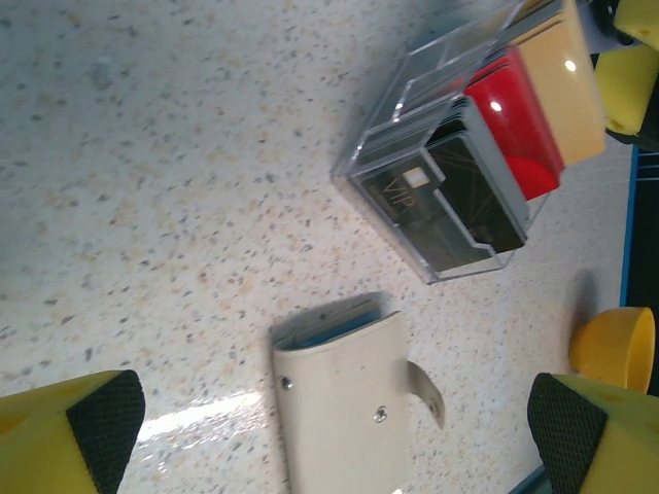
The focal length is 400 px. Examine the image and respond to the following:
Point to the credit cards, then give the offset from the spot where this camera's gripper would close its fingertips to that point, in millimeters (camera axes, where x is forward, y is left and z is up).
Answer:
[505, 124], offset (102, -85, 94)

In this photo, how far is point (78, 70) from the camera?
0.129m

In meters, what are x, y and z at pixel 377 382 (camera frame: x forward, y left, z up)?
(0.208, -0.025, -0.071)

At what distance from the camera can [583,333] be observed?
42.9cm

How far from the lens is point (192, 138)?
0.155 m

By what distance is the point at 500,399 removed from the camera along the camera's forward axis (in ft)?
1.118

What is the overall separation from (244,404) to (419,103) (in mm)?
163

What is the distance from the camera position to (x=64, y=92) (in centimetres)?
12.7

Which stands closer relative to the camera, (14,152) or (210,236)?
(14,152)

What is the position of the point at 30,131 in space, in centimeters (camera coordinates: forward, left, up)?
(12.2, 9.2, 3.5)

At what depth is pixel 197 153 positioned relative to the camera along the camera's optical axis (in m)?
0.156

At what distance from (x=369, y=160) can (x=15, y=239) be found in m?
0.147

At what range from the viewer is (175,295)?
155 millimetres

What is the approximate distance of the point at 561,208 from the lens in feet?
1.304

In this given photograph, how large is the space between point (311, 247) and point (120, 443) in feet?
0.406

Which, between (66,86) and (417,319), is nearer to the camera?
(66,86)

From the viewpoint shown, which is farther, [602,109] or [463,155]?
[602,109]

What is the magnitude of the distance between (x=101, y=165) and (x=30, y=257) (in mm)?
37
